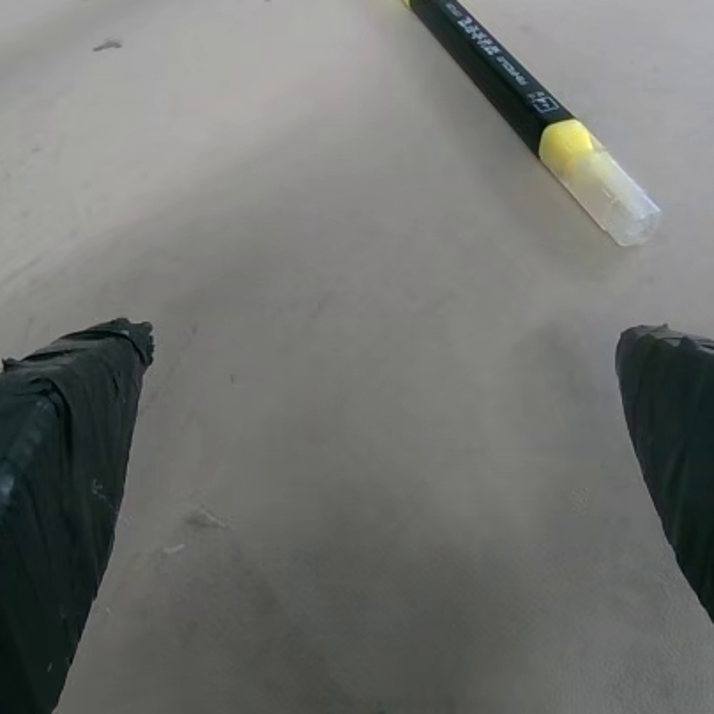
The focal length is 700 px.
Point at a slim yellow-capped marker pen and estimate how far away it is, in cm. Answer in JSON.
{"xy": [562, 144], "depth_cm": 15.5}
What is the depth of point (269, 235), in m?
0.150
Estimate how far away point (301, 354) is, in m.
0.129
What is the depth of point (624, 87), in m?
0.175
